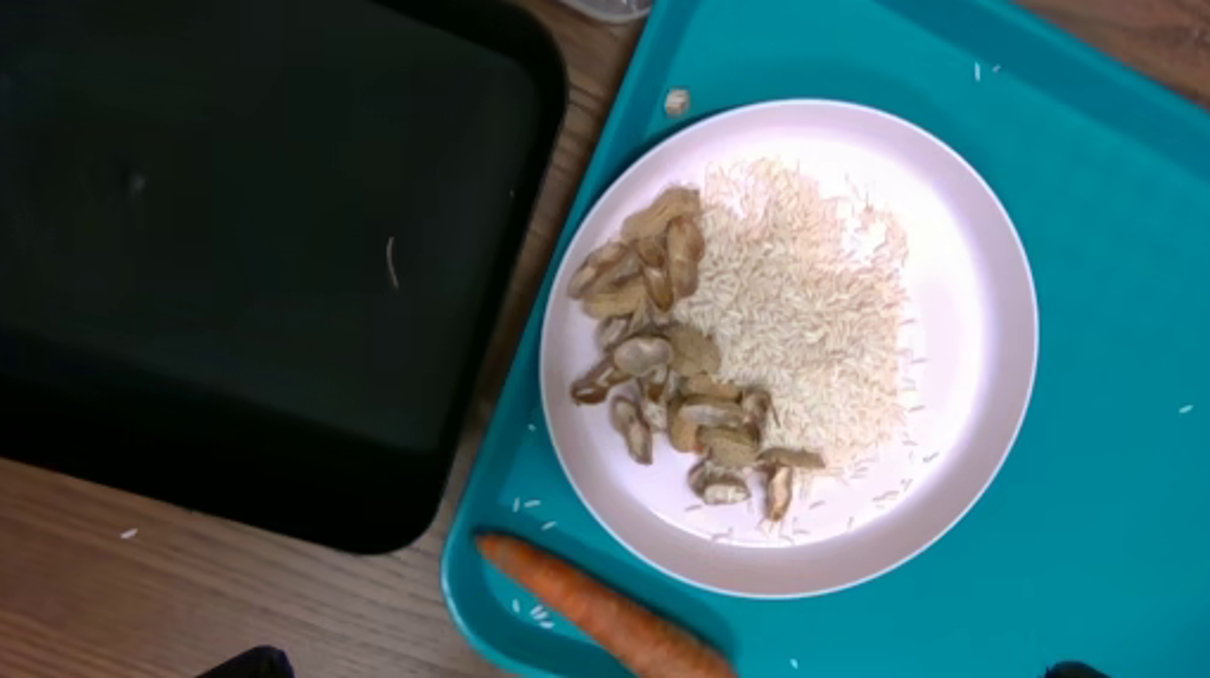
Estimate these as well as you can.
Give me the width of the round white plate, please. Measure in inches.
7.3 inches
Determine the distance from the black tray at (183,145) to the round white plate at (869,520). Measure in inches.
11.4 inches
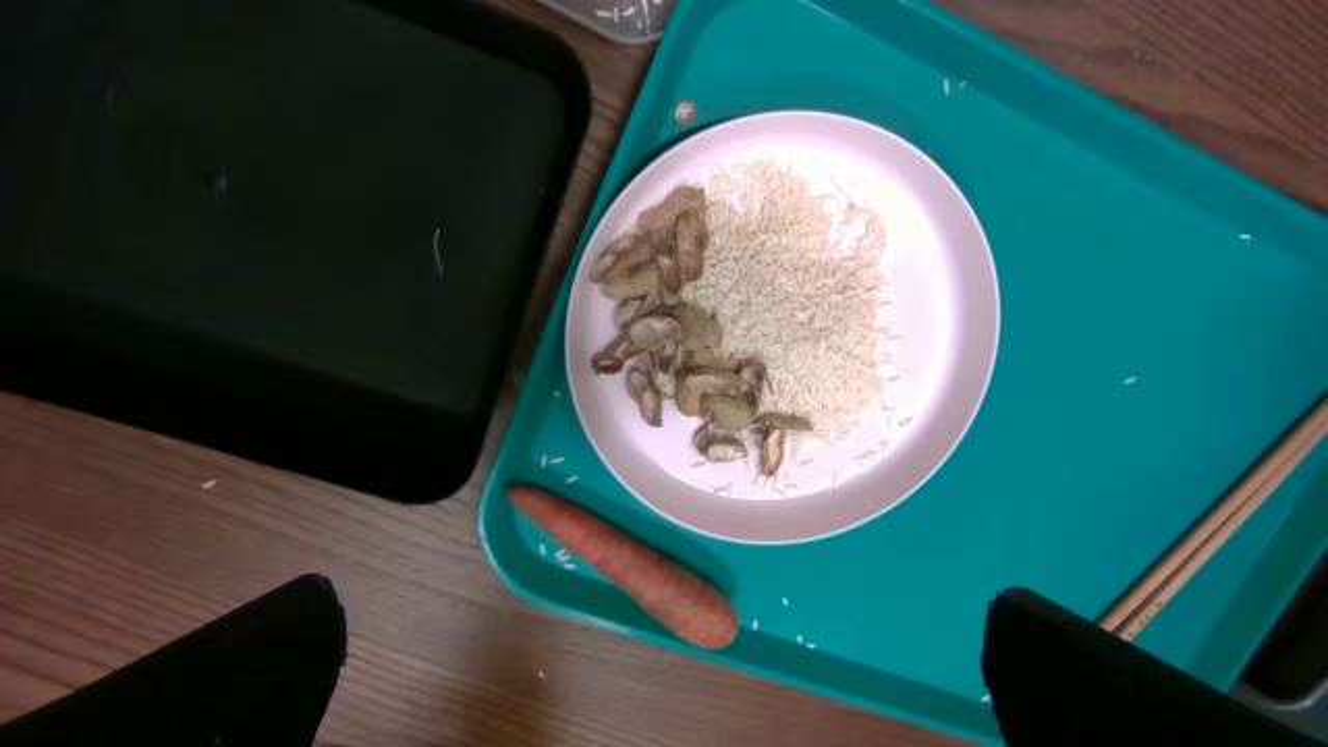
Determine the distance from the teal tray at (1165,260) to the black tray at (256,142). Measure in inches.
15.8 inches
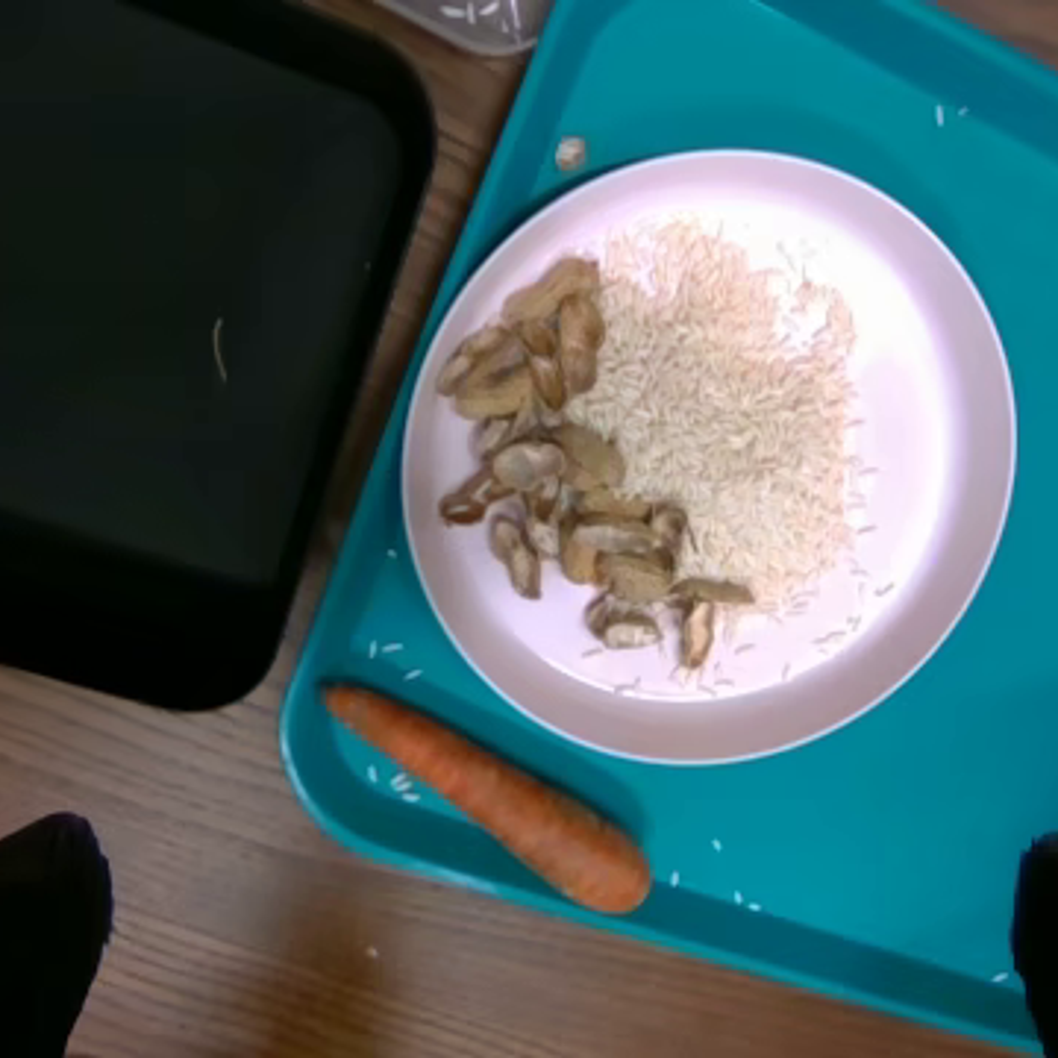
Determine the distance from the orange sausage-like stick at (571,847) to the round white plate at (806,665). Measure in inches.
3.9 inches
